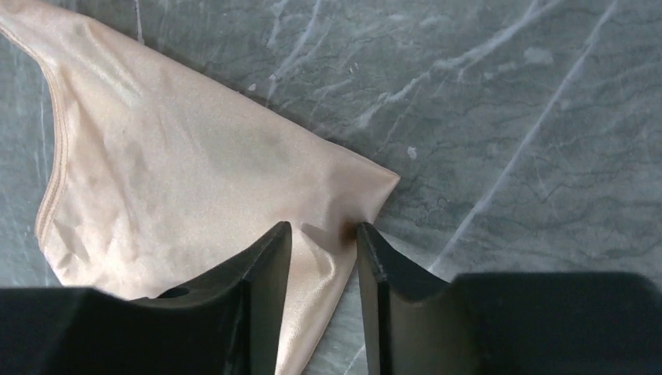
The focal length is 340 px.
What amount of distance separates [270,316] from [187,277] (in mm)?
142

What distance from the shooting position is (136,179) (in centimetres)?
21.8

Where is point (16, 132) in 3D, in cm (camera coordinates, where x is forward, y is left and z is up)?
(28.3, 27.1, 4.5)

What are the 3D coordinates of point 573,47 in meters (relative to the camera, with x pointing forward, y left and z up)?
(0.108, -0.076, 0.045)

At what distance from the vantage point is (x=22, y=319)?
3.2cm

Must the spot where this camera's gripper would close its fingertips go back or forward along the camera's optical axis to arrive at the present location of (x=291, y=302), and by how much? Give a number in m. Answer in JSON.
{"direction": "forward", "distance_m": 0.031}

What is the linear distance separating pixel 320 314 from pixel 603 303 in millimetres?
161

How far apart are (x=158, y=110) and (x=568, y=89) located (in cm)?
19.6

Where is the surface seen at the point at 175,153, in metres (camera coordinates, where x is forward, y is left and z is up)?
(0.196, 0.094, 0.019)

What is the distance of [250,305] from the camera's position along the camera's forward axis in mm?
83

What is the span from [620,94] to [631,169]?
0.97 inches

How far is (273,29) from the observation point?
0.501 ft

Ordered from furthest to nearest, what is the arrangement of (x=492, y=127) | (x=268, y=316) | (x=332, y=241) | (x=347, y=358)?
(x=347, y=358)
(x=332, y=241)
(x=492, y=127)
(x=268, y=316)

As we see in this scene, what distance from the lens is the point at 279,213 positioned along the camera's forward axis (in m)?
0.17

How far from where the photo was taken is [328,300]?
0.17 meters

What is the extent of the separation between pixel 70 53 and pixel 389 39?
0.21 metres

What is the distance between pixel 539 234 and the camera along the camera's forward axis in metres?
0.13

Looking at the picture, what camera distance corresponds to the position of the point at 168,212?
21.3 cm

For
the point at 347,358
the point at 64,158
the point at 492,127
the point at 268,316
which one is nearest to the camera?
the point at 268,316

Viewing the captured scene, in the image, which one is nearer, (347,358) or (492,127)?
(492,127)

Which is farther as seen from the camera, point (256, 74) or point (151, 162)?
point (151, 162)

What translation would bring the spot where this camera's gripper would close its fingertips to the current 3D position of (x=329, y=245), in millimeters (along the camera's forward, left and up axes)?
(13, -2, -10)

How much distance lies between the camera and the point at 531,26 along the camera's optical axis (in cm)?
11.2

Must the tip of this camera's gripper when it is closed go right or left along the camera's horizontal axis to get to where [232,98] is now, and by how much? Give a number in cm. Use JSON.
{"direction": "left", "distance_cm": 4.7}

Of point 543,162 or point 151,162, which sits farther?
point 151,162

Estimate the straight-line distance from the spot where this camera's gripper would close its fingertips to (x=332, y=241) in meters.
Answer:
0.01

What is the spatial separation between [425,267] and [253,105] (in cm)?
11.2
